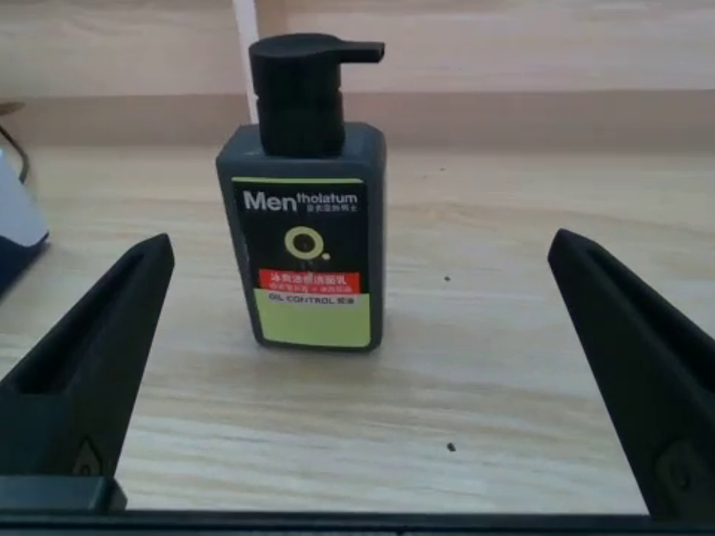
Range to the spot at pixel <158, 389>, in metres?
The spot at pixel <158, 389> sits 0.237 metres from the camera.
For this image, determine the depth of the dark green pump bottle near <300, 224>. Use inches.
Relative to the camera, the dark green pump bottle near <300, 224> sits at a depth of 7.8 inches.
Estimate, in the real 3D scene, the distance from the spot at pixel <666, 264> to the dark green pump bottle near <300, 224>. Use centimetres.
Taking depth into account, the spot at pixel <666, 264> and the dark green pump bottle near <300, 224> are 22.9 centimetres apart.
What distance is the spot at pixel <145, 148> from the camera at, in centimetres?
The distance from the camera to the spot at pixel <145, 148> is 45.9 centimetres.
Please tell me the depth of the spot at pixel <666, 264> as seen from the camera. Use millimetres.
The camera sees the spot at pixel <666, 264> at a depth of 296 millimetres.
